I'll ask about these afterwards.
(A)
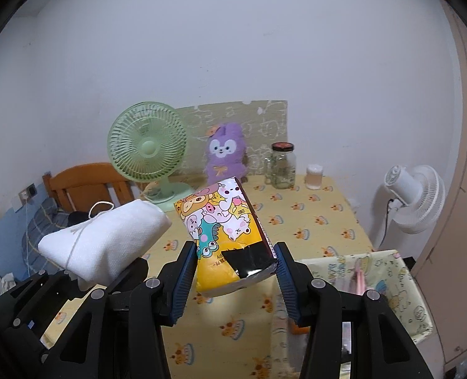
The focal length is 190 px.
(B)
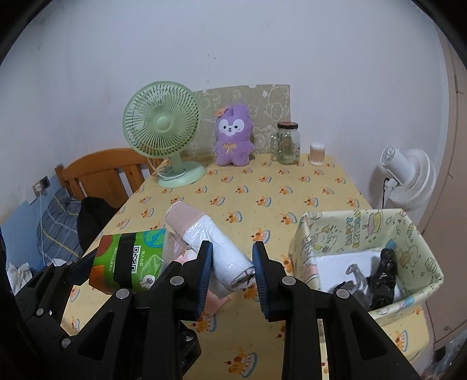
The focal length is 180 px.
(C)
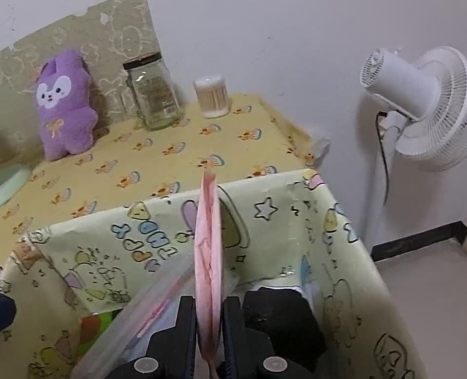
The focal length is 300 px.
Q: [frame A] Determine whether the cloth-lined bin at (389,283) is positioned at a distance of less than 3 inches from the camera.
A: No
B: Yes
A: A
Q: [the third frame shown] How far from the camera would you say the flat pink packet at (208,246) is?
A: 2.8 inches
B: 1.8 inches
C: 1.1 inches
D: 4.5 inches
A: D
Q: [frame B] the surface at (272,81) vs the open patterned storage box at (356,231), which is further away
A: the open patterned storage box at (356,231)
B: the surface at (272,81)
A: B
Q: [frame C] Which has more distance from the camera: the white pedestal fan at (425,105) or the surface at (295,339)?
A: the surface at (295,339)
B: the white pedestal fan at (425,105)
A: B
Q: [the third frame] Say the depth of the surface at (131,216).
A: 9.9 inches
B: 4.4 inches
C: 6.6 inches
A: C
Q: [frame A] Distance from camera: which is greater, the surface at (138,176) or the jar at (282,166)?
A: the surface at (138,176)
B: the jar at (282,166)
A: B
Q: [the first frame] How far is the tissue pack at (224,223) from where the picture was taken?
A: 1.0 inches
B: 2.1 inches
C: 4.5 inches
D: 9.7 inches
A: C
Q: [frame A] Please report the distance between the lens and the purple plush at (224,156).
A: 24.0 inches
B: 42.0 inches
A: A
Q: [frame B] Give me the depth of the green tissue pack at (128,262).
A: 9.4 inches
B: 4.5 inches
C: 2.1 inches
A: B
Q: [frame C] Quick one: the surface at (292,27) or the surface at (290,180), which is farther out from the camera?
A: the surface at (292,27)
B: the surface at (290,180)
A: A
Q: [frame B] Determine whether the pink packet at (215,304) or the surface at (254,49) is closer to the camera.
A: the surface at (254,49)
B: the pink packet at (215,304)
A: B
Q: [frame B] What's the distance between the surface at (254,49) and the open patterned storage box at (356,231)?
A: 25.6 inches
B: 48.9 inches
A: A
